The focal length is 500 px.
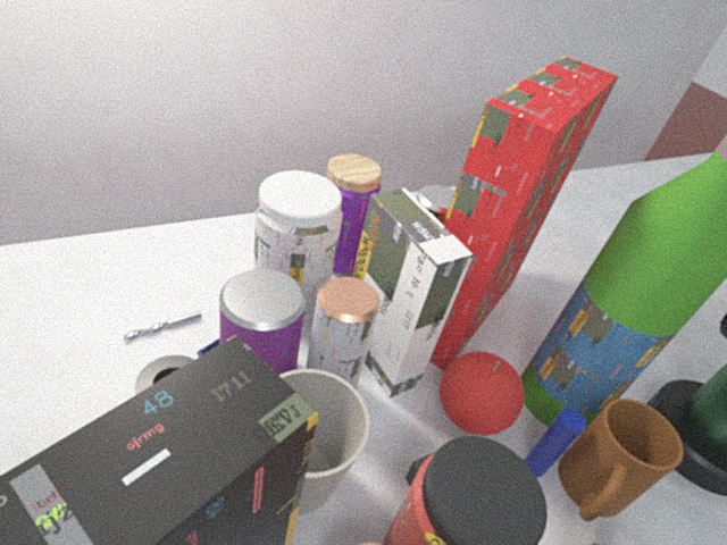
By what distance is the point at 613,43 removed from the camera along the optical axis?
102.0cm

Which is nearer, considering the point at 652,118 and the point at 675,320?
the point at 675,320

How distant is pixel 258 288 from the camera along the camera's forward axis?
0.436 metres

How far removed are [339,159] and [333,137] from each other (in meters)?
0.317

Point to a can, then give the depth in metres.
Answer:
(343, 328), 0.403 metres

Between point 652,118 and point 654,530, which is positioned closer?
point 654,530

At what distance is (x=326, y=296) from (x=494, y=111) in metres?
0.193

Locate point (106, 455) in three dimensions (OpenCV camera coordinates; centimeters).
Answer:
(-11.1, 7.9, 21.7)

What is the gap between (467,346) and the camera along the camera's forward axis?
58.0cm

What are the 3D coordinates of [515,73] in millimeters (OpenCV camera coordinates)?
(288, -379, 955)

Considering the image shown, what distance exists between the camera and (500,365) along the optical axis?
47.0 cm

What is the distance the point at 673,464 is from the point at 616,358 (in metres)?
0.091

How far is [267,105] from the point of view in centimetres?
77.4

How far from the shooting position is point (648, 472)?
39.9cm

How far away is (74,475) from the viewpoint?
209mm

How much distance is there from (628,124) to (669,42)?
19.4cm

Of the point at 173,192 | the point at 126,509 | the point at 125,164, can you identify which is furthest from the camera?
the point at 173,192

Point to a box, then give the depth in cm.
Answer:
[515,184], 39.6 cm

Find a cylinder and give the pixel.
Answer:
(554, 441)

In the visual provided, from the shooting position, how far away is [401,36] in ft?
2.617
